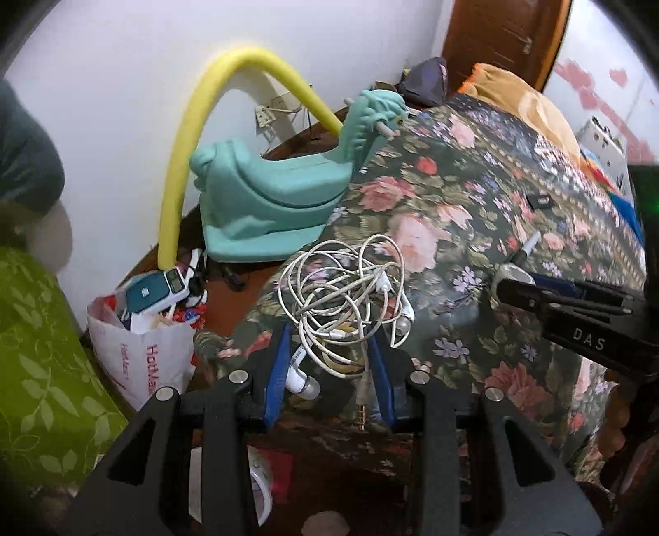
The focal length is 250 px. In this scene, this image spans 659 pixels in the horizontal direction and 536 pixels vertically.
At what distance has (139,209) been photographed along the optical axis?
1.732 ft

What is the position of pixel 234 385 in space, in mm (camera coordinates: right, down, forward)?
(-31, 39, 71)

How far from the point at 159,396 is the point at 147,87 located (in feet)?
2.111

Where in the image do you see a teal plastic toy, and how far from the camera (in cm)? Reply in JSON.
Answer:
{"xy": [280, 198], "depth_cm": 60.1}

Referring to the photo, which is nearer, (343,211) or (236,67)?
(343,211)

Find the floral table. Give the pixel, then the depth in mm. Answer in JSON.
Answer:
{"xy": [453, 198], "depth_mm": 214}

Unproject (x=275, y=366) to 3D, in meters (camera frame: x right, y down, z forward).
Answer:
(-0.020, 0.036, 0.085)

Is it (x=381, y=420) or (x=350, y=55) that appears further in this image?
(x=350, y=55)

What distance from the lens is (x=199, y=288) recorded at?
64.3 centimetres

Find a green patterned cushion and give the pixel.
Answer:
[41, 351]

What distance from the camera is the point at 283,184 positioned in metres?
0.590

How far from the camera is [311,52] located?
2.336ft

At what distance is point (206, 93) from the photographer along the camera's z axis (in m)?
0.470

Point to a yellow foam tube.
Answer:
(185,157)

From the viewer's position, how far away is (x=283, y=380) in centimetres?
8.7

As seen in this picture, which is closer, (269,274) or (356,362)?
(356,362)

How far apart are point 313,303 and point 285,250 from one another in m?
0.546

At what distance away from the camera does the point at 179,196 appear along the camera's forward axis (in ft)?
1.920

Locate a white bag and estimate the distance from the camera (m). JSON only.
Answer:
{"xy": [144, 355], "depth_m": 0.387}

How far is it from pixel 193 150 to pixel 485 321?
0.699m

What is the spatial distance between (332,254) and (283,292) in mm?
44

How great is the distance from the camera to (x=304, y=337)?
119mm
